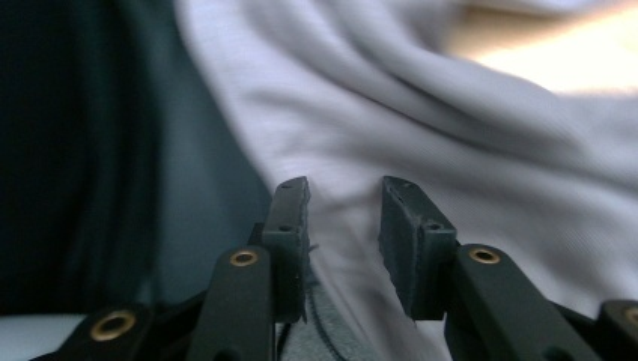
- the surface at <182, 131> to the surface at <542, 164> depth separation: 0.097 metres
- the surface at <101, 155> to the surface at <363, 256> depth separation: 0.067 metres
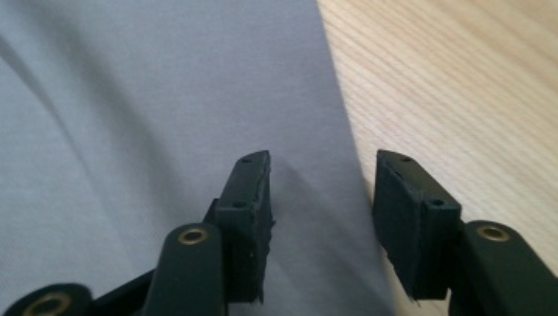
- the surface at <123, 5> to the surface at <251, 250> depth separation: 0.074 metres
